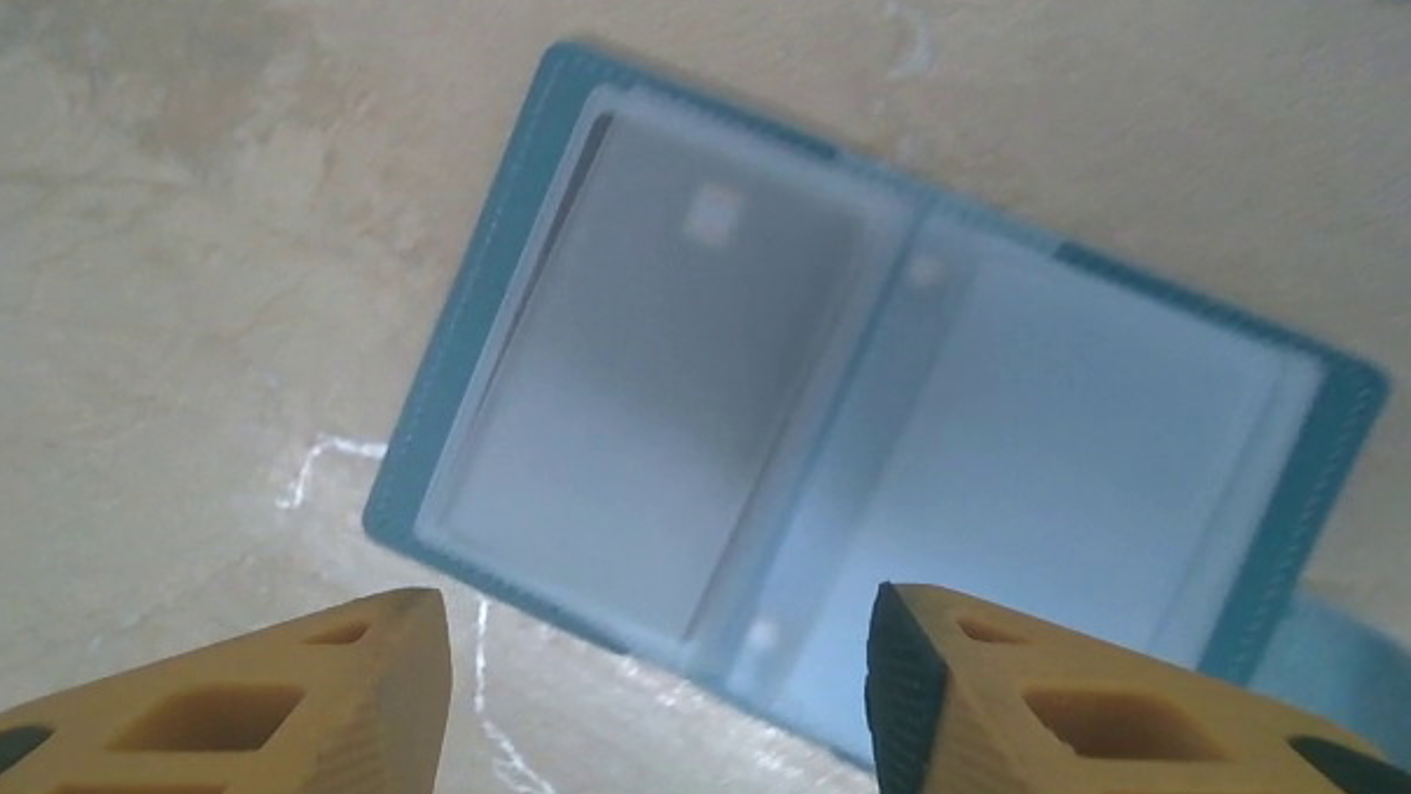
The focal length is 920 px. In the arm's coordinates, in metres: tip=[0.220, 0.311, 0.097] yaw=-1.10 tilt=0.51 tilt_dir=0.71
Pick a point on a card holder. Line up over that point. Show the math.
Card holder: pixel (744, 379)
Where the gripper would land: (725, 489)
Error right in the image ≈ 0.003 m
Error up in the image ≈ 0.022 m
Image right, in the arm's axes = (cos(yaw), sin(yaw)) = (cos(-1.10), sin(-1.10)) = (0.454, -0.891)
Image up, in the arm's axes = (-sin(yaw), cos(yaw)) = (0.891, 0.454)
Move = error right × image right + error up × image up = 0.003 × (0.454, -0.891) + 0.022 × (0.891, 0.454) = (0.021, 0.007) m
Goal = tip + move = (0.220, 0.311) + (0.021, 0.007) = (0.241, 0.318) m
Length of the move = √(0.021² + 0.007²) = 0.022 m
Lined up before moving (within 0.02 m)? 0.022 ≥ 0.02, so no
